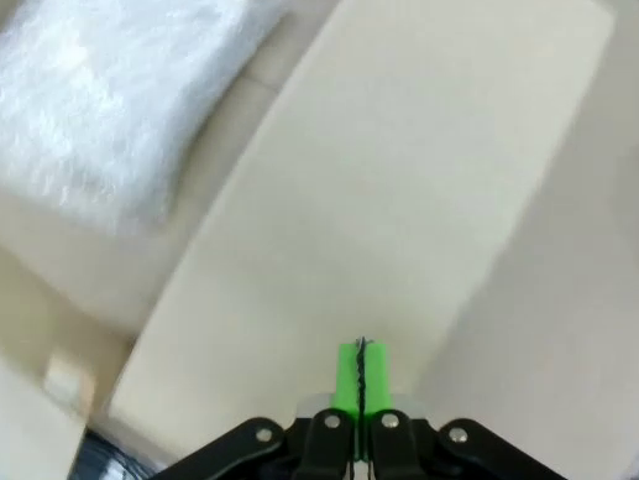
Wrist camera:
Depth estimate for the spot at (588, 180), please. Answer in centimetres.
The camera sees the spot at (588, 180) at a depth of 30.9 cm.
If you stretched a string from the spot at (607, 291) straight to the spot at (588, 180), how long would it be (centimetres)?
Measured point to point, the spot at (607, 291) and the spot at (588, 180) are 9.7 cm apart.
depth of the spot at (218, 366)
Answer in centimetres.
Seen from the camera, the spot at (218, 366) lies at a depth of 21.0 cm.
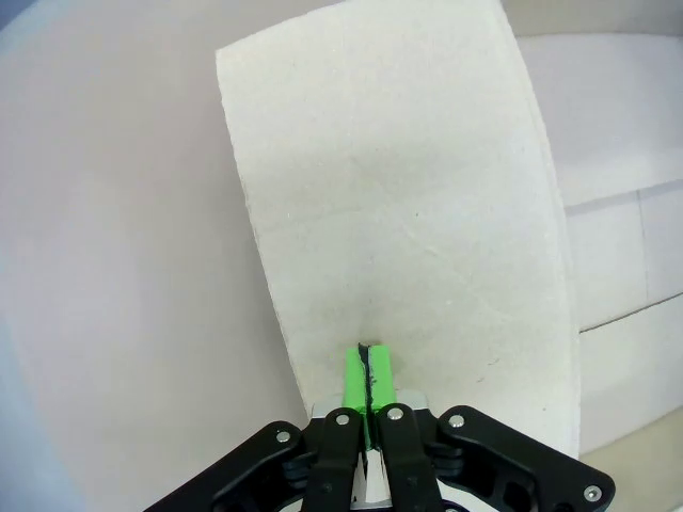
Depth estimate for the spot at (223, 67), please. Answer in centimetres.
The camera sees the spot at (223, 67) at a depth of 14.3 cm.
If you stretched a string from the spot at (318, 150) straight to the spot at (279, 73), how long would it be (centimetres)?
Measured point to point, the spot at (318, 150) and the spot at (279, 73) are 3.7 cm apart.
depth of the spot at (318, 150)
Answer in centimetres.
Seen from the camera, the spot at (318, 150) lies at a depth of 14.5 cm.
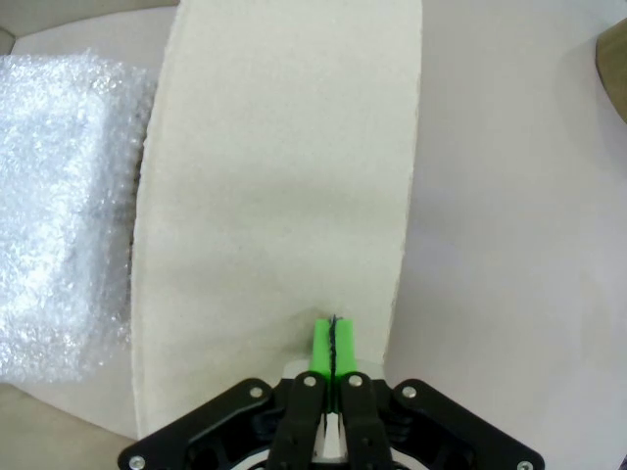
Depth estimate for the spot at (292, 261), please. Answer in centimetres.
The camera sees the spot at (292, 261) at a depth of 13.4 cm.
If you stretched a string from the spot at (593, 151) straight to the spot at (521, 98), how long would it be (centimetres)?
Measured point to point, the spot at (593, 151) and the spot at (521, 98) are 8.0 cm apart.
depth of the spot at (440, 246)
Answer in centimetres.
Seen from the camera, the spot at (440, 246) lies at a depth of 21.8 cm.
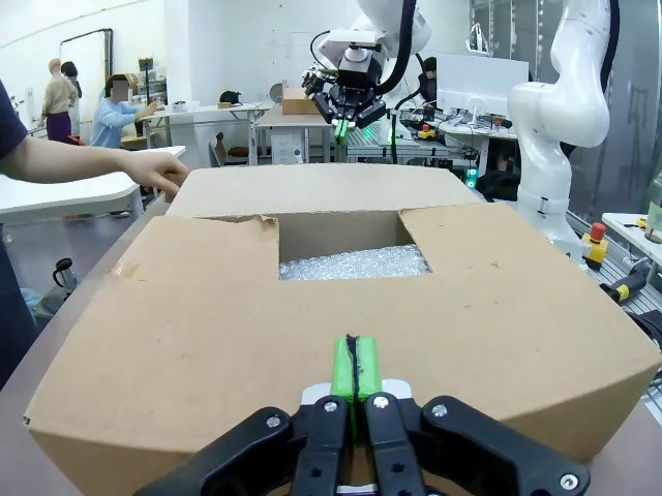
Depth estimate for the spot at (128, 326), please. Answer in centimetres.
The camera sees the spot at (128, 326) at a depth of 18.9 cm.
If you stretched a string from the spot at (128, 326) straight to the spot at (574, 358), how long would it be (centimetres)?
Measured point to point, the spot at (128, 326) and the spot at (574, 358) are 24.6 cm apart.
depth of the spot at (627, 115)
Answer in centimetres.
Seen from the camera, the spot at (627, 115) lies at a depth of 235.5 cm.
